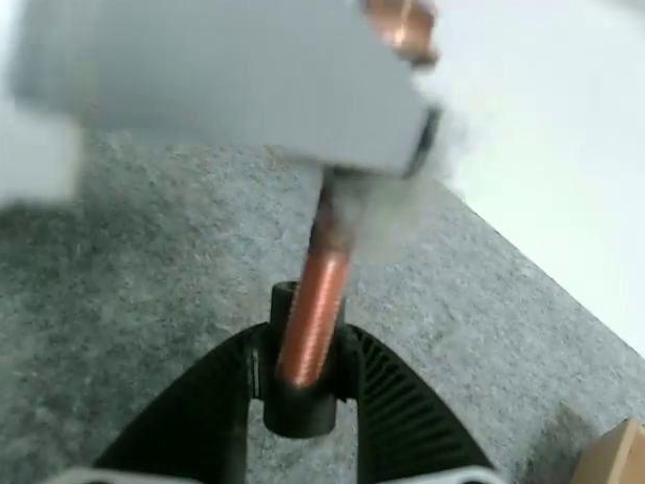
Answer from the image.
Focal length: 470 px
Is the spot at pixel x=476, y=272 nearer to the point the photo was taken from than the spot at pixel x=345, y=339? No
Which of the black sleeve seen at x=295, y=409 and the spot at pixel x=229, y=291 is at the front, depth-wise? black sleeve seen at x=295, y=409
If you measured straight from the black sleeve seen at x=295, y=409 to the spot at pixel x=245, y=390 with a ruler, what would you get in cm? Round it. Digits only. 2
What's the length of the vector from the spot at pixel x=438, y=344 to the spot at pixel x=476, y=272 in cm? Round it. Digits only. 11
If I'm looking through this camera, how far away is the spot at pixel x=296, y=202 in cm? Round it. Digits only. 34
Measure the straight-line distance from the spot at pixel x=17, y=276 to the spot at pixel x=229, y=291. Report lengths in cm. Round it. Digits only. 10
